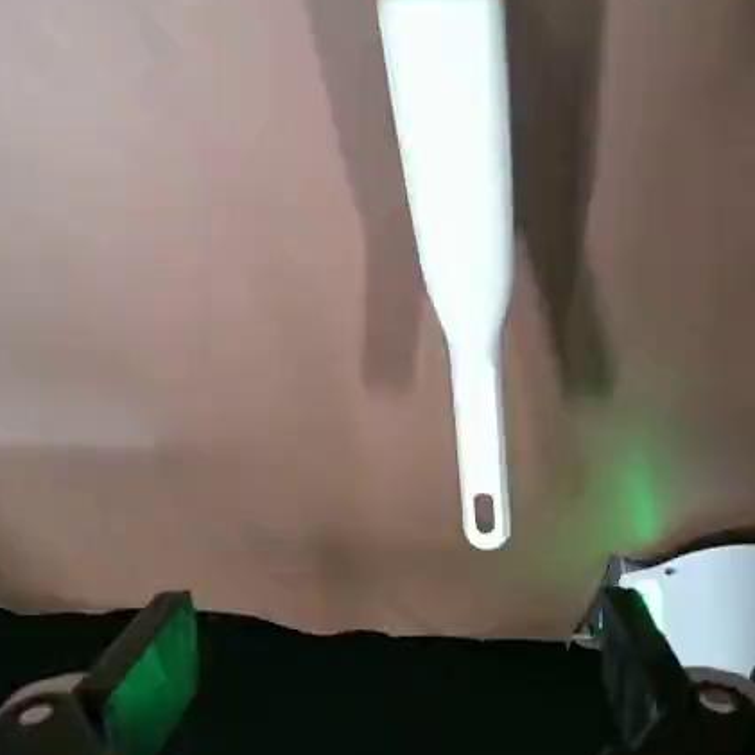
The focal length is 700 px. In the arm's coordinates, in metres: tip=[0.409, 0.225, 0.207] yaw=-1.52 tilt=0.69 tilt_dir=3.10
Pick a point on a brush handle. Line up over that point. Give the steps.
Brush handle: pixel (479, 407)
Where the gripper would land: (448, 210)
Offset right in the picture ≈ 0.015 m
Offset up in the picture ≈ -0.099 m
Picture right, in the arm's axes = (cos(yaw), sin(yaw)) = (cos(-1.52), sin(-1.52)) = (0.051, -0.999)
Picture up, in the arm's axes = (-sin(yaw), cos(yaw)) = (0.999, 0.051)
Move = offset right × picture right + offset up × picture up = 0.015 × (0.051, -0.999) + (-0.099) × (0.999, 0.051) = (-0.098, -0.020) m
Target = tip + move = (0.409, 0.225) + (-0.098, -0.020) = (0.311, 0.205) m
Length of the move = √((-0.098)² + (-0.020)²) = 0.100 m
Lined up before moving (within 0.02 m)? 0.100 ≥ 0.02, so no
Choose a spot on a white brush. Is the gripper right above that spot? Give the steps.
White brush: pixel (443, 4)
Where the gripper would land: (448, 210)
Offset right in the picture ≈ 0.000 m
Offset up in the picture ≈ 0.072 m
Picture right, in the arm's axes = (cos(yaw), sin(yaw)) = (cos(-1.52), sin(-1.52)) = (0.051, -0.999)
Picture up, in the arm's axes = (-sin(yaw), cos(yaw)) = (0.999, 0.051)
Move = offset right × picture right + offset up × picture up = 0.000 × (0.051, -0.999) + 0.072 × (0.999, 0.051) = (0.072, 0.004) m
Target = tip + move = (0.409, 0.225) + (0.072, 0.004) = (0.481, 0.229) m
Length of the move = √(0.072² + 0.004²) = 0.072 m
Lined up (within 0.02 m)? 0.072 ≥ 0.02, so no
